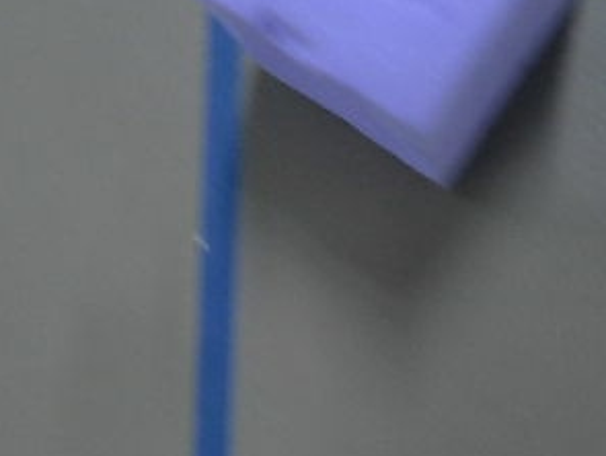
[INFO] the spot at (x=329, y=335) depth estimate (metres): 0.237
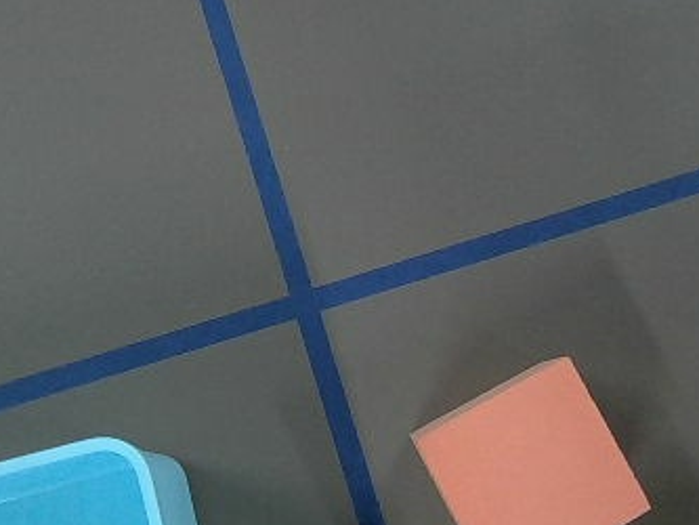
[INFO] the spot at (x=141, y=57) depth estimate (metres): 0.418
